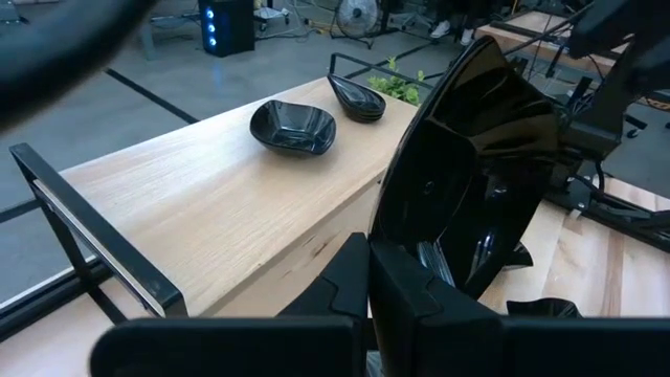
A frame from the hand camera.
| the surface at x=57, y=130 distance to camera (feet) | 7 |
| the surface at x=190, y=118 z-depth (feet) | 8 |
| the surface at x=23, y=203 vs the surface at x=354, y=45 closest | surface at x=23, y=203 |
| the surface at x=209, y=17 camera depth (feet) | 11 |
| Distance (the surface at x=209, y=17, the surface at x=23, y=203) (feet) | 8 |
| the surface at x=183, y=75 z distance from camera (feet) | 10 |
